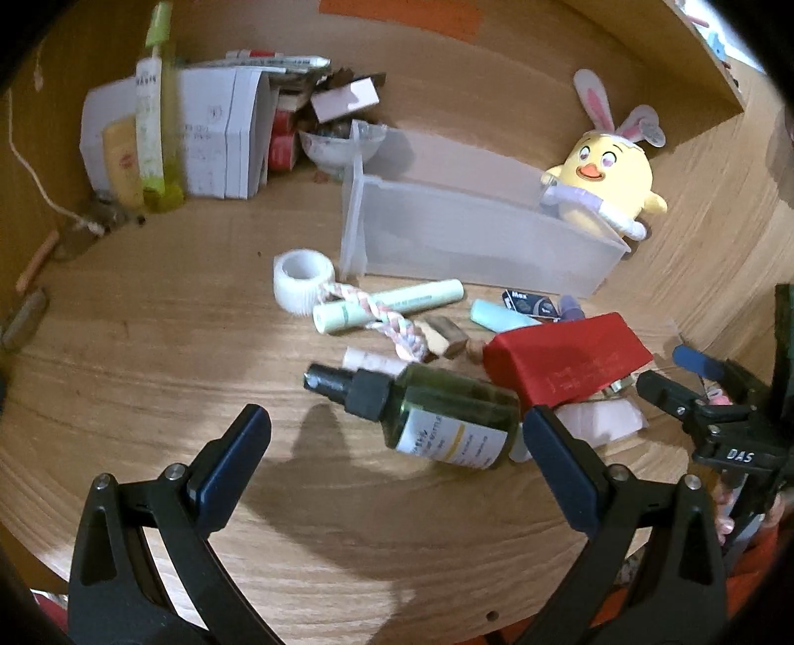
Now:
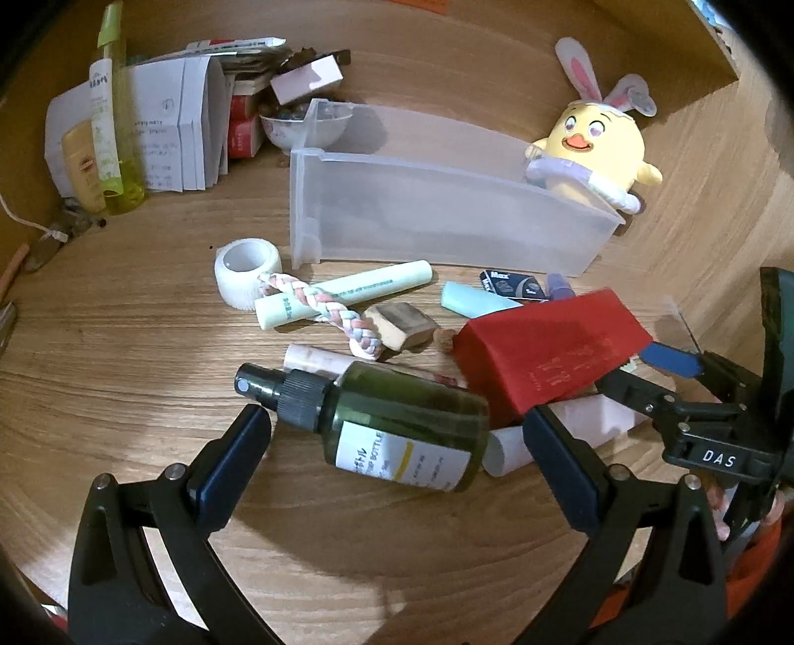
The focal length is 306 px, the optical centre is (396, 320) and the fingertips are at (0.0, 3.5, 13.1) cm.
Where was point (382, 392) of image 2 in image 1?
[439, 386]
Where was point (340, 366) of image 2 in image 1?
[394, 367]
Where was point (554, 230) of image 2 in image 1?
[566, 255]
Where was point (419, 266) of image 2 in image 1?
[453, 284]
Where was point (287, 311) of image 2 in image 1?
[345, 318]
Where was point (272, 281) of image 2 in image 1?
[336, 290]
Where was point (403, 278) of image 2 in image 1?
[440, 294]
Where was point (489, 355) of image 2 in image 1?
[514, 363]
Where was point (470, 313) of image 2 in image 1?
[496, 328]
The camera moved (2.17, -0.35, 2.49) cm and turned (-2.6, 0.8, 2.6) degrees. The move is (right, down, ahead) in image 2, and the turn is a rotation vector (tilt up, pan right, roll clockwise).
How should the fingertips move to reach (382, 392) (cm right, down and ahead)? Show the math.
Match in image 1: (439, 386)
Lens distortion: small
With the camera's turn undone = (439, 386) rotated by (2.6, -0.8, -2.6) degrees = (437, 370)
Shift in x = 437 - 382 = 55 px
Pixels from centre = 437 - 396 = 41 px
Depth = (focal length · move right - pixels from centre · move ahead) / shift = (306 · 2.17 - 41 · 2.49) / 55 = (664.02 - 102.09) / 55 = 561.93 / 55 = 10.2 cm
Right of the camera = (x - centre x) · depth / focal length = (382 - 396) · 10.2 / 306 = -0.5 cm
Down from the camera = (y - centre y) · depth / focal length = (392 - 320) · 10.2 / 306 = 2.4 cm
Offset = (right, down, depth) - fingertips = (-0.5, 2.4, 10.2) - (0.0, 3.5, 13.1) = (-0.5, -1.1, -2.9) cm
Is that point where the fingertips would close? maybe
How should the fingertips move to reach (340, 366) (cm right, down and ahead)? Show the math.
Match in image 1: (394, 367)
Lens distortion: small
With the camera's turn undone = (394, 367) rotated by (2.6, -0.8, -2.6) degrees = (392, 353)
Shift in x = 392 - 340 = 52 px
Pixels from centre = 392 - 396 = -4 px
Depth = (focal length · move right - pixels from centre · move ahead) / shift = (306 · 2.17 - (-4) · 2.49) / 52 = (664.02 - (-9.96)) / 52 = 673.98 / 52 = 13.0 cm
Right of the camera = (x - centre x) · depth / focal length = (340 - 396) · 13.0 / 306 = -2.4 cm
Down from the camera = (y - centre y) · depth / focal length = (366 - 320) · 13.0 / 306 = 2.0 cm
Offset = (right, down, depth) - fingertips = (-2.4, 2.0, 13.0) - (0.0, 3.5, 13.1) = (-2.4, -1.5, -0.1) cm
Is that point where the fingertips would close? maybe
